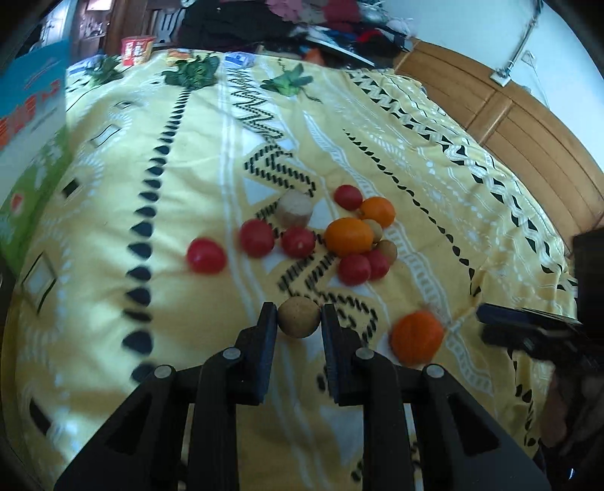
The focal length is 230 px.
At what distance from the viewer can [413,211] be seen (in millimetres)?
270

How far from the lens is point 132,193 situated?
14.9cm

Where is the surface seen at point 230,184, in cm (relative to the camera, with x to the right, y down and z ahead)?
(-6.7, -6.3, 20.5)

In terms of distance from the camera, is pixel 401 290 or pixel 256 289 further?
pixel 401 290

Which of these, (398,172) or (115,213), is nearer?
(115,213)

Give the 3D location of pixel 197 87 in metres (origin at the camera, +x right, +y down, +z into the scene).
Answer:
(-0.215, -0.342, 0.358)

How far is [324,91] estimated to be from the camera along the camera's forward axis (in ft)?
1.996

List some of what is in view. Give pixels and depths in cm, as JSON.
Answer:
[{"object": "yellow bedspread", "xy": [113, 226], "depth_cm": 12.6}, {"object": "small tan fruit", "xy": [299, 316], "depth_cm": 11.4}]

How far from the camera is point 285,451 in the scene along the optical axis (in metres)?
0.086

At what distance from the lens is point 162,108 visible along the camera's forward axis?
243 mm

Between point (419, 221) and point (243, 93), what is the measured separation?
0.409m

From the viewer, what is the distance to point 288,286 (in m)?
0.160

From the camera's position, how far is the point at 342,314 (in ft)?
0.518

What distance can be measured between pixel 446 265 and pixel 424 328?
0.113 m

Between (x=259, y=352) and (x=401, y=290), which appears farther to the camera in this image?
(x=401, y=290)

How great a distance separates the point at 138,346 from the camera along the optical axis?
0.090 m

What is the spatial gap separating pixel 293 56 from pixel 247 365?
4.608ft
